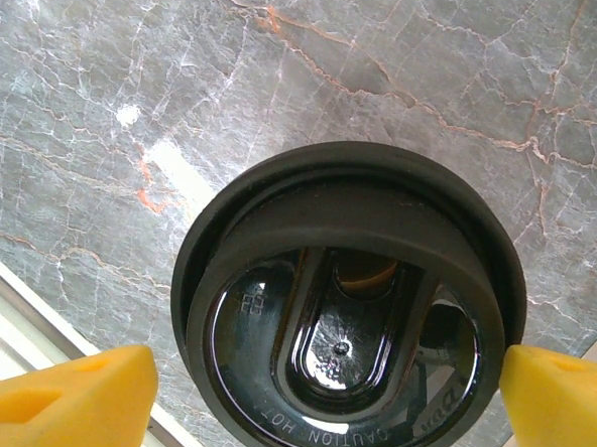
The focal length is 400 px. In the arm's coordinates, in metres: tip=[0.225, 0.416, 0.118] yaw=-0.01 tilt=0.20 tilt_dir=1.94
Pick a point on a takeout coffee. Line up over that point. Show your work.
Takeout coffee: at (348, 309)
Spot straight below the gripper: (328, 363)
Gap right in the image ≈ 0.005 m
Gap up in the image ≈ 0.017 m
Image right, in the arm's axes = (cos(yaw), sin(yaw)) = (cos(-0.01), sin(-0.01)) = (1.000, -0.010)
Image up, in the arm's axes = (-sin(yaw), cos(yaw)) = (0.010, 1.000)
Move = gap right · image right + gap up · image up = 0.005 · (1.000, -0.010) + 0.017 · (0.010, 1.000) = (0.005, 0.017) m
Target = tip + move = (0.225, 0.416) + (0.005, 0.017) = (0.230, 0.433) m
Length of the move = √(0.005² + 0.017²) = 0.018 m
Lined up already (within 0.02 m)? 0.018 < 0.02, so yes
